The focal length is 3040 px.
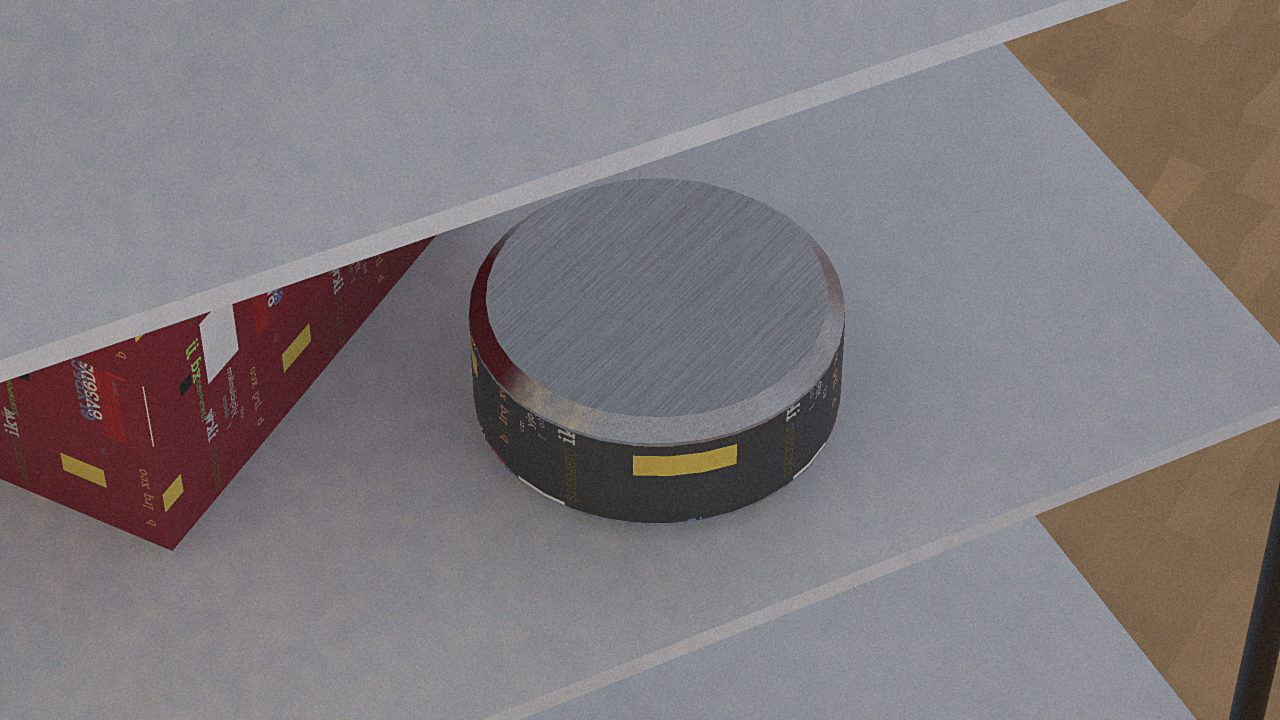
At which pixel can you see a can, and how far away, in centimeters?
(657, 351), 67.2 centimeters

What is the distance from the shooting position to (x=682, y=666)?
0.842 metres

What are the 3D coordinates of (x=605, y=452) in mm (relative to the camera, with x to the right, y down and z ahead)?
(-8, 20, 662)

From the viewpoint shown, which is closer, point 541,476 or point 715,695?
point 541,476

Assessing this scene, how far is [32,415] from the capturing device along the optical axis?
0.668 metres

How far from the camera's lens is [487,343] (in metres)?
0.677

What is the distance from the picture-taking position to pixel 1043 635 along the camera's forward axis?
849mm

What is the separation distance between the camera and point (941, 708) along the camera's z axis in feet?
2.727

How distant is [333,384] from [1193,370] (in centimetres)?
20.2

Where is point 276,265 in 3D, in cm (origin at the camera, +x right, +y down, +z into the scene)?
(-6.3, -1.6, 53.0)

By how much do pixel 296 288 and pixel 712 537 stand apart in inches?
4.32

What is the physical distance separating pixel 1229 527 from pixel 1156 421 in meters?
0.189

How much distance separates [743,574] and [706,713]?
16.5 centimetres

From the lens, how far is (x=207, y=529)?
0.683 m

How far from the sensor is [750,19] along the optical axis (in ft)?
1.893

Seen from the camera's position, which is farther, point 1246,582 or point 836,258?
point 1246,582

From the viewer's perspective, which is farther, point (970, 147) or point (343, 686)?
point (970, 147)

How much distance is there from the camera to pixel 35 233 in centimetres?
53.6
